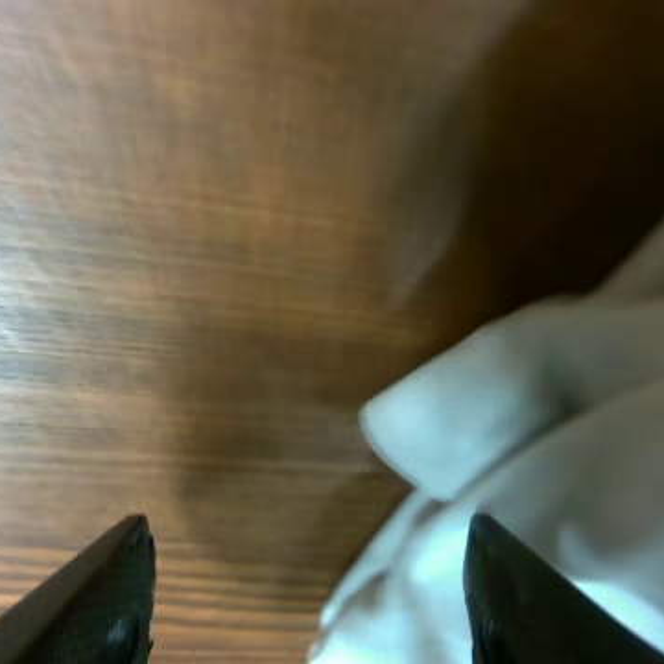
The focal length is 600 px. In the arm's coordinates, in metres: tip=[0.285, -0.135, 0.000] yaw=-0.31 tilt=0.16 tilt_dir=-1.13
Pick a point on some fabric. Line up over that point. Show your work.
Fabric: pixel (659, 417)
Spot straight below the gripper: (300, 478)
Error right in the picture: about 0.055 m
Error up in the picture: about 0.020 m
Picture right, in the arm's axes = (cos(yaw), sin(yaw)) = (cos(-0.31), sin(-0.31)) = (0.952, -0.305)
Picture up, in the arm's axes = (-sin(yaw), cos(yaw)) = (0.305, 0.952)
Move = error right * picture right + error up * picture up = 0.055 * (0.952, -0.305) + 0.020 * (0.305, 0.952) = (0.058, 0.002) m
New position = tip + move = (0.285, -0.135) + (0.058, 0.002) = (0.343, -0.133) m
Length of the move = sqrt(0.058^2 + 0.002^2) = 0.058 m
Lined up already (within 0.02 m)? 0.058 >= 0.02, so no
